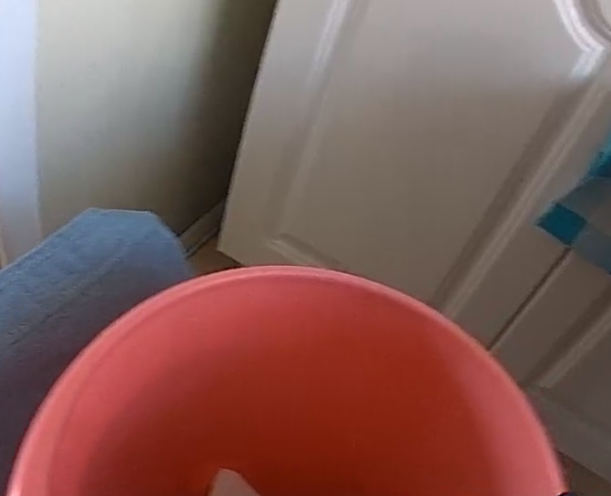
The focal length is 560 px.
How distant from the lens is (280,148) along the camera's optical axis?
26.60 inches

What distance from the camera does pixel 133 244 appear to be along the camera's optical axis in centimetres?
30.3

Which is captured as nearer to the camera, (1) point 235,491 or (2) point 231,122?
(1) point 235,491

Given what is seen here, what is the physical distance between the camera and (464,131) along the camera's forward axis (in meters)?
0.555

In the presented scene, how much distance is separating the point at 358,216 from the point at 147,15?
1.116ft

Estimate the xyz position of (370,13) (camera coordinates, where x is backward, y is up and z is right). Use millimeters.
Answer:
(-532, 242, 62)

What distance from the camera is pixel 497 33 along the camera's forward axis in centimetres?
48.4

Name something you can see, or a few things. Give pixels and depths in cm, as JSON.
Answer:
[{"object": "pink bucket", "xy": [427, 339], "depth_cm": 25.5}, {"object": "blue cushioned stool", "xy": [8, 412], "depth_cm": 22.9}]

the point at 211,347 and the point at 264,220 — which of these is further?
the point at 264,220

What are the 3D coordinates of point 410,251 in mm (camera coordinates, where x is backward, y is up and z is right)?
(-668, -3, 126)

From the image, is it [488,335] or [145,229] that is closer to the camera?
[145,229]

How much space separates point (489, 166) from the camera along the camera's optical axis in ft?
1.837

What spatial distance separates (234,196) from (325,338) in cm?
51.1

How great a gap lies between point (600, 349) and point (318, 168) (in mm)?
406

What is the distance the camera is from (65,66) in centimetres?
46.4

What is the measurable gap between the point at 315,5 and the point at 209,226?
47.7cm

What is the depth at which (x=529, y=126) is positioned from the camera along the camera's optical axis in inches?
20.35

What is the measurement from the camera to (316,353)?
0.273 metres
